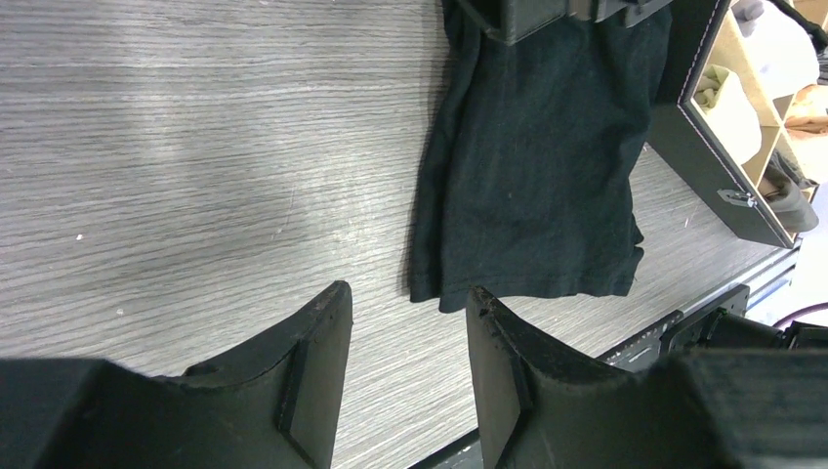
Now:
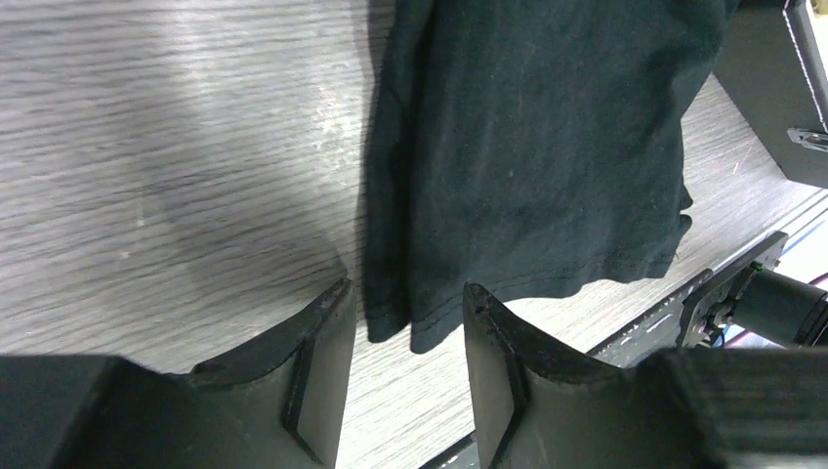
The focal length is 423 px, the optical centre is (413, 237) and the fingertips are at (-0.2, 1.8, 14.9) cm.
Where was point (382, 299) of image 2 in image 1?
[423, 270]
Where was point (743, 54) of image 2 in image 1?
[666, 133]
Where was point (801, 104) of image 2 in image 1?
[717, 169]
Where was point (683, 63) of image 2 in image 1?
[625, 135]
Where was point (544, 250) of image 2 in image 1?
[533, 254]
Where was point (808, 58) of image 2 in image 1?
[707, 135]
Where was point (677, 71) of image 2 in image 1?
[622, 140]
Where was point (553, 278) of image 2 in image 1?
[541, 281]
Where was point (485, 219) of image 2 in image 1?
[491, 222]
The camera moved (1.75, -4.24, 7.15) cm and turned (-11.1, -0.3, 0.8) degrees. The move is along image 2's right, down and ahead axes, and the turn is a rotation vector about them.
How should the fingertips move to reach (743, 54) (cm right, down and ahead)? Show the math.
Same point in image 1: (666, 133)
Lens distortion: small
Corrected for the turn = (666, 133) rotated by (11.1, 0.3, -0.8) degrees = (685, 36)
Shift in x = 685 − 743 = -58 px
Pixels from centre = 685 − 413 = 272 px
Depth = (focal length × move right − pixels from centre × move ahead) / shift = (423 × 1.75 − 272 × 7.15) / (-58) = (740.25 − 1944.8) / (-58) = -1204.55 / (-58) = 20.8 cm
Right of the camera ≈ 16.5 cm
Down from the camera ≈ -9.1 cm
Offset = (right, down, depth) − fingertips = (16.5, -9.1, 20.8) − (-0.2, 1.8, 14.9) = (16.7, -10.9, 5.9) cm
Would closing now pinch that exact spot? no
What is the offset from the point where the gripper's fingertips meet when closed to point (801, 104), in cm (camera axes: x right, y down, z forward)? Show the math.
Same point in image 1: (717, 169)
Lens distortion: small
Corrected for the turn = (717, 169) rotated by (11.1, 0.3, -0.8) degrees = (735, 76)
Shift in x = 735 − 801 = -66 px
Pixels from centre = 735 − 413 = 322 px
Depth = (focal length × move right − pixels from centre × move ahead) / shift = (423 × 1.75 − 322 × 7.15) / (-66) = (740.25 − 2302.3) / (-66) = -1562.05 / (-66) = 23.7 cm
Right of the camera ≈ 22.0 cm
Down from the camera ≈ -7.5 cm
Offset = (right, down, depth) − fingertips = (22.0, -7.5, 23.7) − (-0.2, 1.8, 14.9) = (22.2, -9.3, 8.8) cm
Would closing now pinch that exact spot? no
